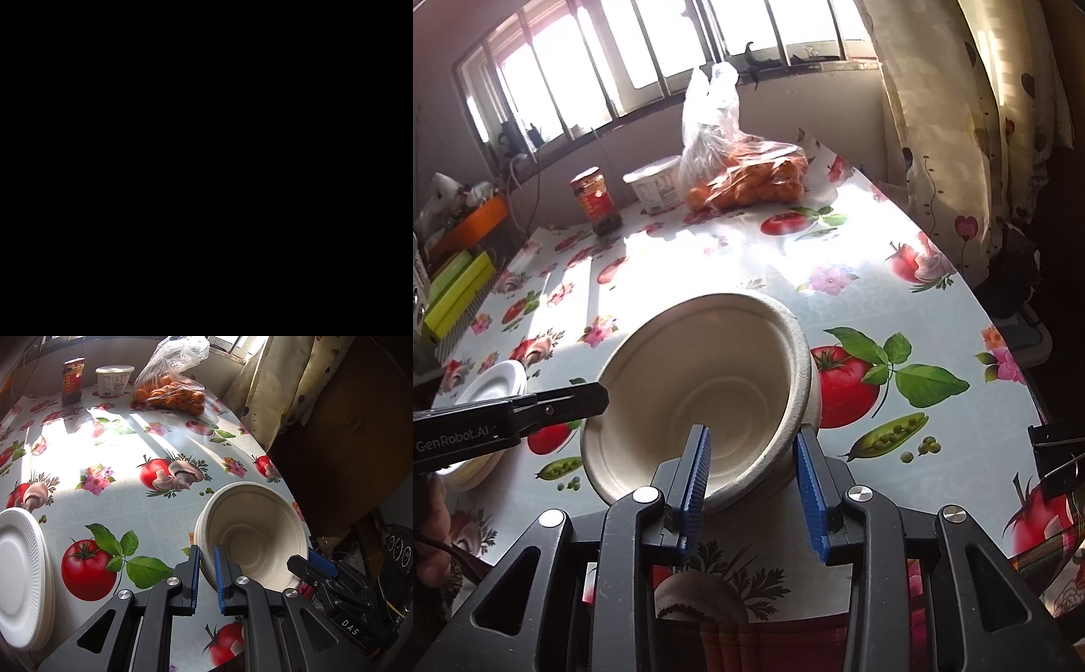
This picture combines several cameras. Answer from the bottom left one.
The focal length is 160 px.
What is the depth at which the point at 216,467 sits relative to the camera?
28.3 centimetres

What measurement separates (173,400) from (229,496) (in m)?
0.332

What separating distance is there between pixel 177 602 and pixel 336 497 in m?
1.000

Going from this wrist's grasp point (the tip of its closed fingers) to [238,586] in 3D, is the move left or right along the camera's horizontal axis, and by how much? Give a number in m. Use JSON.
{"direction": "right", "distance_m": 0.018}

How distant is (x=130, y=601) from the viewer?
6.2 centimetres

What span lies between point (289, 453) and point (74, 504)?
1060mm

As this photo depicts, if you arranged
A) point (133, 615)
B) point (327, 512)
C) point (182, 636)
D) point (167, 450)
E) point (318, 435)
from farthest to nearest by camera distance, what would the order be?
point (327, 512) → point (318, 435) → point (167, 450) → point (182, 636) → point (133, 615)

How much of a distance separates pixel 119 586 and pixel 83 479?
0.150 m

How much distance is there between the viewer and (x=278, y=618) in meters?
0.063

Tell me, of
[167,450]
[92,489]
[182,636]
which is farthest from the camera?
[167,450]

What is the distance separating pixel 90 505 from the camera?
15.9cm

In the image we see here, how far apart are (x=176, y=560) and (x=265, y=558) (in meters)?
0.110

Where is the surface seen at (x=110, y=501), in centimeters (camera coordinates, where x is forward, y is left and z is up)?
(17.4, 11.9, 1.1)

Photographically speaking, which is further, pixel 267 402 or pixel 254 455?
pixel 267 402

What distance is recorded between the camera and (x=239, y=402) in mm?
597

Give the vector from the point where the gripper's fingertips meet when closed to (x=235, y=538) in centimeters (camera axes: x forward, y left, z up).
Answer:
(5.3, -3.5, 0.1)

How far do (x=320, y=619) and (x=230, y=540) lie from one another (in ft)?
0.459

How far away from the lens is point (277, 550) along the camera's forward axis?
0.180 metres

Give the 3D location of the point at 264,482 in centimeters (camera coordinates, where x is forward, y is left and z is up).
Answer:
(31.8, -12.5, 5.7)

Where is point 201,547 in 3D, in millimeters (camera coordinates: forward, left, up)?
(123, 3, -30)

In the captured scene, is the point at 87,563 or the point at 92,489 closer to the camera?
the point at 87,563

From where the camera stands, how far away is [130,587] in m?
0.135

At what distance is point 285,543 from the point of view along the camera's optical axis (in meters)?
0.176

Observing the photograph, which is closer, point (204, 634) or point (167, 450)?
point (204, 634)

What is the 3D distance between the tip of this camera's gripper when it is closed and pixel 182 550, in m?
0.057

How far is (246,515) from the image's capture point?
0.187 metres

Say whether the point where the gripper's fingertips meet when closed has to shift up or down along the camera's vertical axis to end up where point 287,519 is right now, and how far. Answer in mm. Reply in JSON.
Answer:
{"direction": "up", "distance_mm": 22}
